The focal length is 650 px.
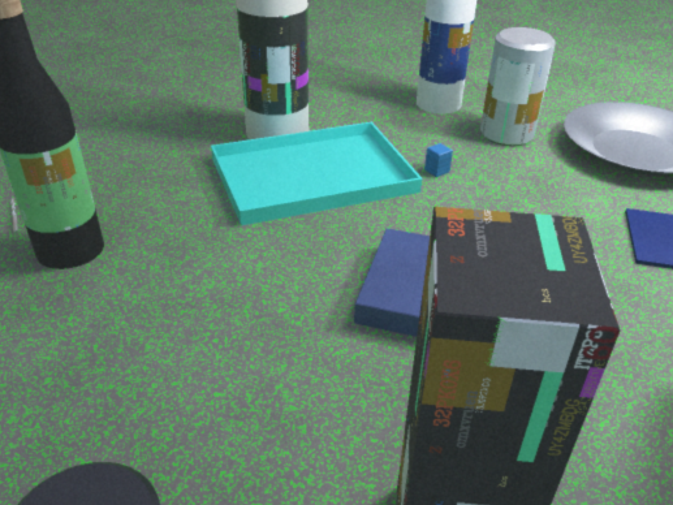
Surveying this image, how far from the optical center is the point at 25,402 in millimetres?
466

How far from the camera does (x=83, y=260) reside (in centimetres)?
59.0

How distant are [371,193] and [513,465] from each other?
429 mm

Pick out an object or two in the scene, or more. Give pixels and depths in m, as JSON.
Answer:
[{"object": "box", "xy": [496, 389], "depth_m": 0.251}, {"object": "can", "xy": [516, 85], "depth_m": 0.737}, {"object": "plate", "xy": [643, 138], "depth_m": 0.800}, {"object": "tray", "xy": [311, 172], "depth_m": 0.723}]

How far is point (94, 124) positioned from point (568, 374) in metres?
0.716

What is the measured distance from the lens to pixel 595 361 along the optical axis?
23.6 cm

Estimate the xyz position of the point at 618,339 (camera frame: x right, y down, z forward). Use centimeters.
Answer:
(22.9, 7.0, 52.7)

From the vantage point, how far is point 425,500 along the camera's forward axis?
0.986 feet

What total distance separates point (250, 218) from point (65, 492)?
1.077ft

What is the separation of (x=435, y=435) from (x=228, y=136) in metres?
0.591

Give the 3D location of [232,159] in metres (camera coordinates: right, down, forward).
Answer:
(-0.117, -0.105, 0.742)

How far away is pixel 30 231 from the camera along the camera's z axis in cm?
56.8

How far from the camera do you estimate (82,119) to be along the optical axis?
822 millimetres

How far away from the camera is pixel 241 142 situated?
2.447ft

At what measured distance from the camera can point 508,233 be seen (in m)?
0.270
